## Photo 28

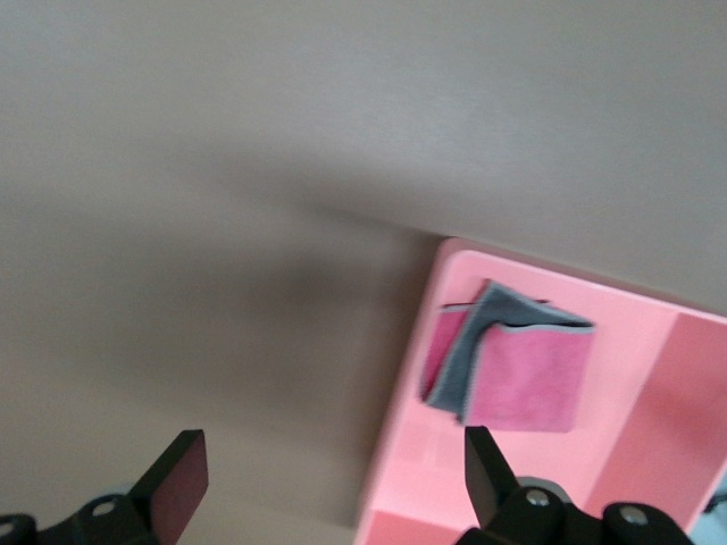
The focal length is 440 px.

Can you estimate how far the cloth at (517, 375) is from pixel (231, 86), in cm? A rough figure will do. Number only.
36
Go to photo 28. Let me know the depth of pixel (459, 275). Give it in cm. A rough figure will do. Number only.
39
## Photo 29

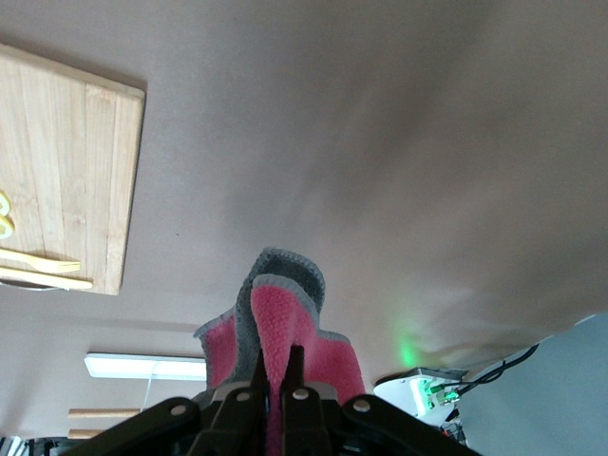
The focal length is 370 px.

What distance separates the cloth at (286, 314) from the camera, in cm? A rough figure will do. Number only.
20
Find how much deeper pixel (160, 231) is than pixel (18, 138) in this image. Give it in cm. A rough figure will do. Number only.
11
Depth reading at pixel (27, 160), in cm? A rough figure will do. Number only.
33
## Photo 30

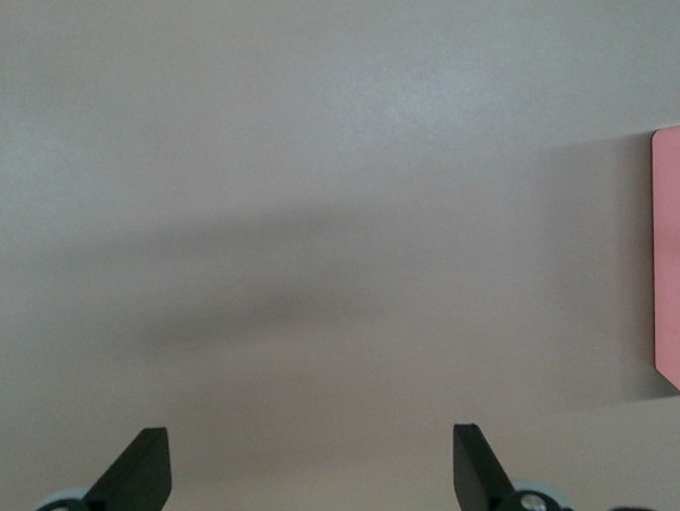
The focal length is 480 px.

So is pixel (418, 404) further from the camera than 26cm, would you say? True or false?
true
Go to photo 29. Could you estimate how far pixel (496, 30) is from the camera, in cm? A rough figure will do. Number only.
28
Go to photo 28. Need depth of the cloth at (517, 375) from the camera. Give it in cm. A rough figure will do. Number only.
41
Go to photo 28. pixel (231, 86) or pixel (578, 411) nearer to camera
pixel (231, 86)
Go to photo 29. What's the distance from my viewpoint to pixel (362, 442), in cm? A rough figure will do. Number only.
10
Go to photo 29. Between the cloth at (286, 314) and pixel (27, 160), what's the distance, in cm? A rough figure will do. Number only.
29
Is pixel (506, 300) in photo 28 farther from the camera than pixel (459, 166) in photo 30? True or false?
false
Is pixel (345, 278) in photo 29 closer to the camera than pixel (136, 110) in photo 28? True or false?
false
